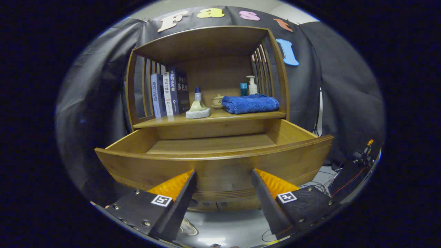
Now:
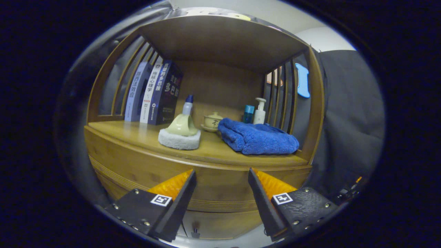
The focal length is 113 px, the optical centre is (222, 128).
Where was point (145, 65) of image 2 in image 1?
[156, 76]
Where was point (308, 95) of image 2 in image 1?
[296, 63]
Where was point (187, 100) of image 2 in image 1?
[196, 91]
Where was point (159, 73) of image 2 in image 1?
[169, 79]
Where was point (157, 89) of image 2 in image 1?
[173, 89]
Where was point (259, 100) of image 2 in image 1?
[249, 77]
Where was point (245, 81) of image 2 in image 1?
[235, 65]
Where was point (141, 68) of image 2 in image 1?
[153, 79]
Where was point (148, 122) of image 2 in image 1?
[173, 113]
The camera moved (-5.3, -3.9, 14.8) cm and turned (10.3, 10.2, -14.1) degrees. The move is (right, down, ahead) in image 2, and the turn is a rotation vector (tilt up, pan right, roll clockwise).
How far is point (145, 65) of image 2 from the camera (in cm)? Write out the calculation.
Same point in image 1: (156, 76)
Lens distortion: too large to triangulate
Depth ~ 25.3 cm
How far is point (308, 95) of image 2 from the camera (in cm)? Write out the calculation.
Same point in image 1: (296, 63)
Lens distortion: too large to triangulate
Depth ~ 61.8 cm
